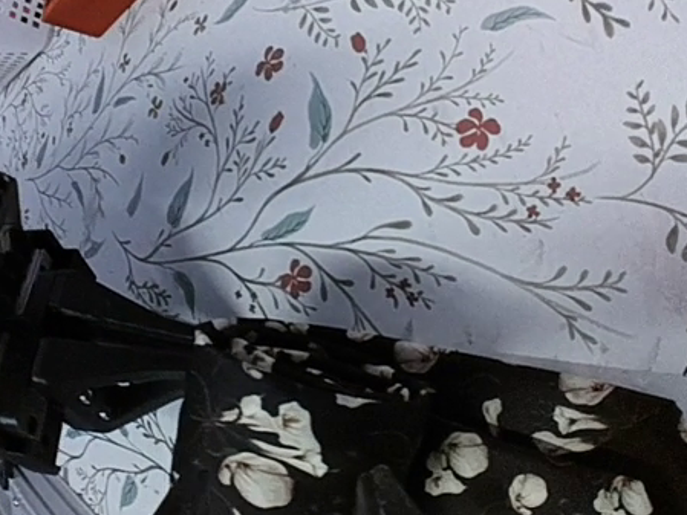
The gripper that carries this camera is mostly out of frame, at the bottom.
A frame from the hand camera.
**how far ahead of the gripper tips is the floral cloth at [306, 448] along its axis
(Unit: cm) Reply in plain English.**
Along the tool axis, the floral cloth at [306, 448] sits beyond the tool tip by 2.5 centimeters.

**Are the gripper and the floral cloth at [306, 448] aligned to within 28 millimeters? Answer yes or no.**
yes

